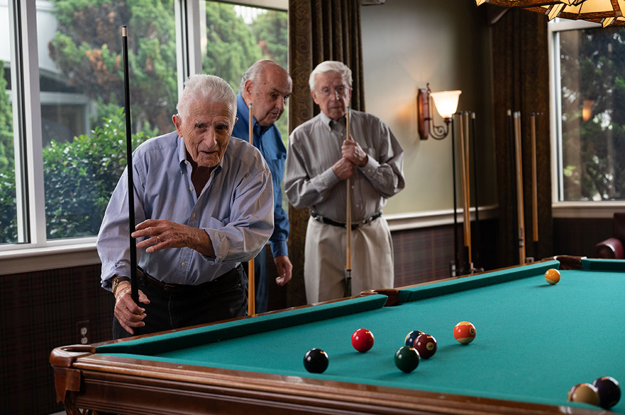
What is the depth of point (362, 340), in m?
1.700
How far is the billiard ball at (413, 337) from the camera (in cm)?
167.6
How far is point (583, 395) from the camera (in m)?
1.184
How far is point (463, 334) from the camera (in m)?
1.781
